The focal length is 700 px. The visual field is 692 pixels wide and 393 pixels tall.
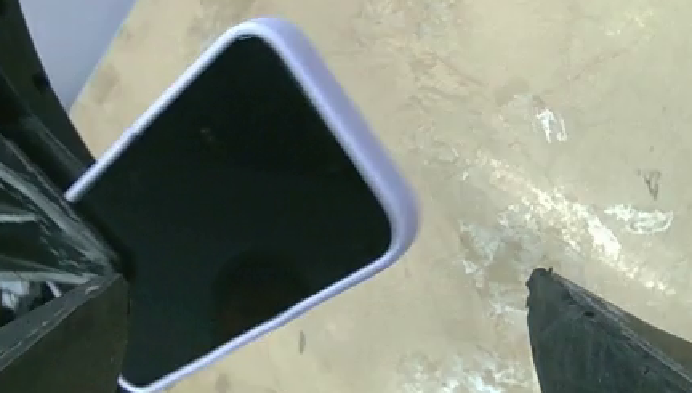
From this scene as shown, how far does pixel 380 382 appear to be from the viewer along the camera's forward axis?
0.417 metres

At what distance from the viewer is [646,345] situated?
0.098m

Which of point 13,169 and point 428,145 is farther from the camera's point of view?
point 428,145

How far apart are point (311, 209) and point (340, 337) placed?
0.891 ft

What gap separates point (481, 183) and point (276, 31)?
0.262m

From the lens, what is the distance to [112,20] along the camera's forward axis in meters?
0.784

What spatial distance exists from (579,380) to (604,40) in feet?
1.036

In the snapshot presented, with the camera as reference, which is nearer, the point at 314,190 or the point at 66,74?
the point at 314,190

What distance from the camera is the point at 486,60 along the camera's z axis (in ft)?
1.423

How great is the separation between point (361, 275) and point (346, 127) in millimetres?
41

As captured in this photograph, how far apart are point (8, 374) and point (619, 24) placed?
373 mm

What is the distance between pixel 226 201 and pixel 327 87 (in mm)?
49

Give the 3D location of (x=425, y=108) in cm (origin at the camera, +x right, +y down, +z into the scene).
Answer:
(5.1, -5.7, 45.3)

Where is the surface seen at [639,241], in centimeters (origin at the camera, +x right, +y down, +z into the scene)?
(14.5, 2.2, 34.7)

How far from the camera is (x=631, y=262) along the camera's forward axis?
347mm

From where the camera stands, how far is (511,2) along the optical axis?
434 mm

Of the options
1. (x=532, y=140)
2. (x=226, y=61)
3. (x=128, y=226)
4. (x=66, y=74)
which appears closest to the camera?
(x=226, y=61)

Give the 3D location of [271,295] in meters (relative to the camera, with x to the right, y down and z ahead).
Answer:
(-0.022, 0.030, 0.207)

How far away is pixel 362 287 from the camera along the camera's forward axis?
1.457 feet

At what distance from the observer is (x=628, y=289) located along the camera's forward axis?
0.344 m

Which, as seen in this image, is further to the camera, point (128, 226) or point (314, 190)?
point (128, 226)

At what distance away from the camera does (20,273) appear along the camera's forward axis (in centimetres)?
24.3

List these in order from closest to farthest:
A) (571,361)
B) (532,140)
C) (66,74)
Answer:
(571,361) < (532,140) < (66,74)
